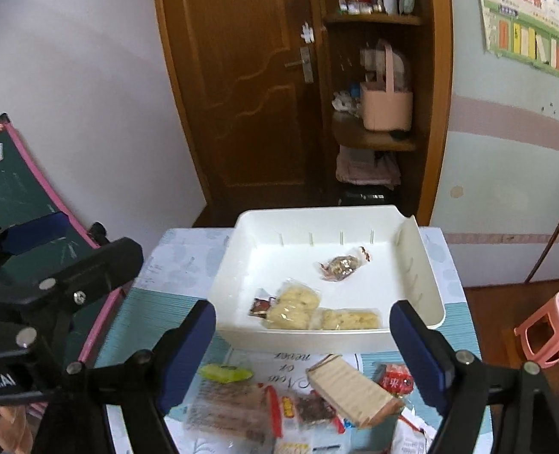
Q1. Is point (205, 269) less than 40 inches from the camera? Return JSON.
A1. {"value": true}

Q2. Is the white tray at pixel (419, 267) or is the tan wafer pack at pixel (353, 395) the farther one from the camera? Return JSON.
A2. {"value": "white tray"}

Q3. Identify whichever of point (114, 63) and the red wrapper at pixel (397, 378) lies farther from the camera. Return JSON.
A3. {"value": "point (114, 63)"}

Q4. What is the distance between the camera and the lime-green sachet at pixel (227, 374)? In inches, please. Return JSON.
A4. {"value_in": 11.4}

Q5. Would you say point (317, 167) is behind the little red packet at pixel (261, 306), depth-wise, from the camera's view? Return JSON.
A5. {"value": true}

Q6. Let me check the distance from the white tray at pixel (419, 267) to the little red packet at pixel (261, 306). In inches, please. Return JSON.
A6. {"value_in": 10.2}

